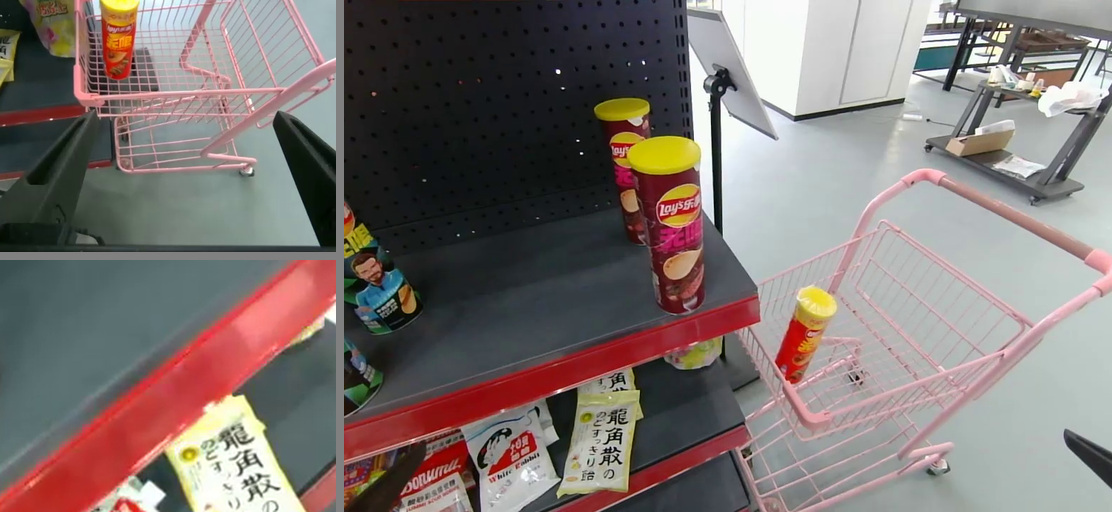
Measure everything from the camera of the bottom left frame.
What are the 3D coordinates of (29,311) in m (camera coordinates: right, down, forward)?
(-0.088, -0.047, 0.296)

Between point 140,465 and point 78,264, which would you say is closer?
point 140,465

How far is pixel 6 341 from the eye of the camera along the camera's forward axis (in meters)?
0.285

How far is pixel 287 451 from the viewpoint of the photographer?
65.2cm

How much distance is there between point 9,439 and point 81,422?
1.52 inches

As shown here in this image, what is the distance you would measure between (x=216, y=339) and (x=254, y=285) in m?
0.037

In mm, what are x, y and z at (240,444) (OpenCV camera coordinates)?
(96, 80, 641)

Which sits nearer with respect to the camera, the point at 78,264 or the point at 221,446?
the point at 78,264

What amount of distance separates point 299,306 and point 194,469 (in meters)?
0.394

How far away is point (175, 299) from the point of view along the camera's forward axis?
268 mm

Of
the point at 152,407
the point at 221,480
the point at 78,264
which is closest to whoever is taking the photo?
the point at 152,407

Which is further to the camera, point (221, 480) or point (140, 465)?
point (221, 480)

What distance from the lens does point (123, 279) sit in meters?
0.290

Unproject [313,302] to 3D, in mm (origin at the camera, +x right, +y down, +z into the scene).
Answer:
(86, -50, 284)

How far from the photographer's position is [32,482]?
231 millimetres

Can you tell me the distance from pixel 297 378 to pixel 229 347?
0.471 m

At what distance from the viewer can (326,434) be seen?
65.4 centimetres

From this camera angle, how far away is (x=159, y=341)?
0.828ft

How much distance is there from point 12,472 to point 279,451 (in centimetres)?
48.5

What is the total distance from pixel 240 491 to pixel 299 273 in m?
0.391

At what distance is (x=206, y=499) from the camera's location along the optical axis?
2.007 ft

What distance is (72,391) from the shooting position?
9.73 inches

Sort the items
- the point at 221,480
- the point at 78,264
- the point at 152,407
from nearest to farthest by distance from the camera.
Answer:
1. the point at 152,407
2. the point at 78,264
3. the point at 221,480
